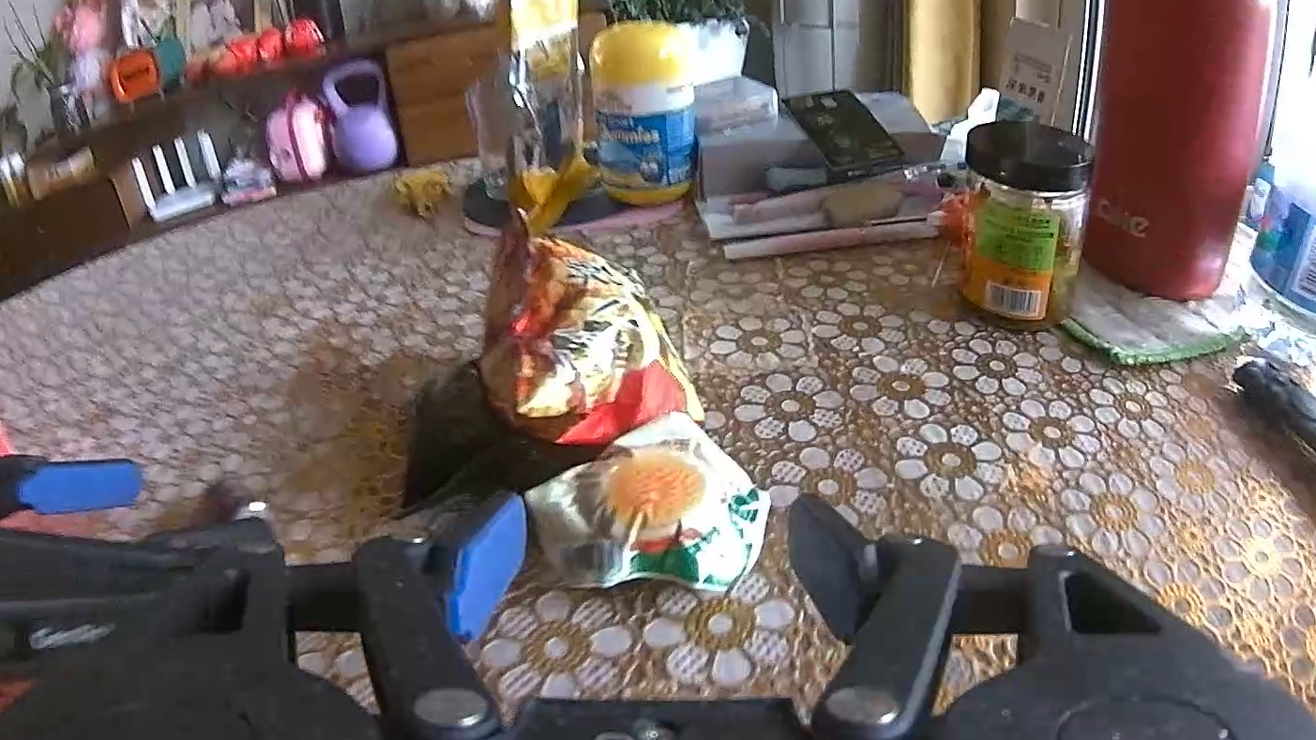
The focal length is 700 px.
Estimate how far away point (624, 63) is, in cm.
37.7
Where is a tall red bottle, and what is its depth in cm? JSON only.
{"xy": [1187, 40], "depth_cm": 24.0}
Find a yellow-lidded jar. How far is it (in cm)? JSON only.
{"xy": [640, 62], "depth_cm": 37.5}
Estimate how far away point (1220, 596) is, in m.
0.166
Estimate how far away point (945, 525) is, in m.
0.212
